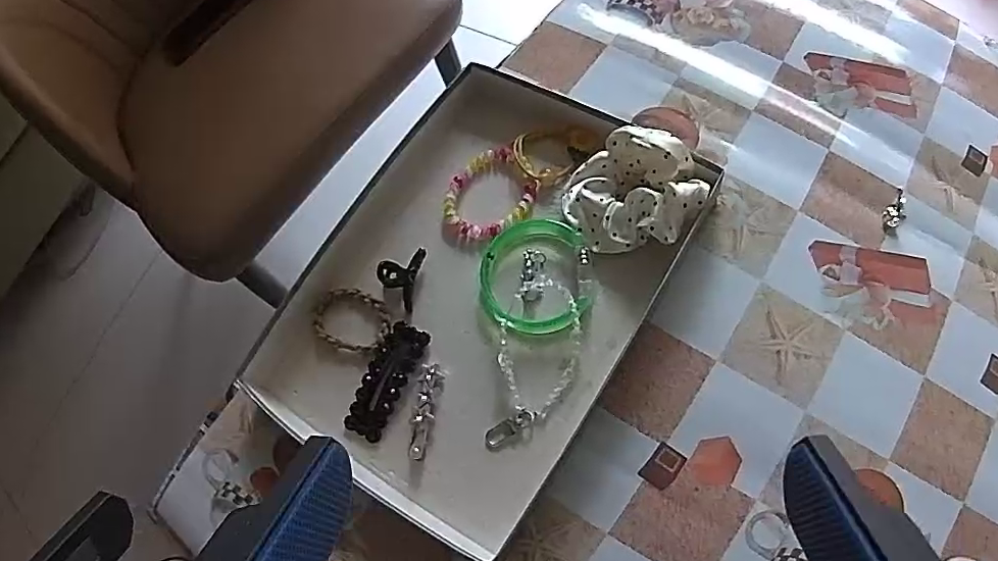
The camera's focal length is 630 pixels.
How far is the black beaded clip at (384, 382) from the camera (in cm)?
41.8
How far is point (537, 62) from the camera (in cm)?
50.0
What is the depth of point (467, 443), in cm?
38.1
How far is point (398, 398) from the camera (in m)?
0.388
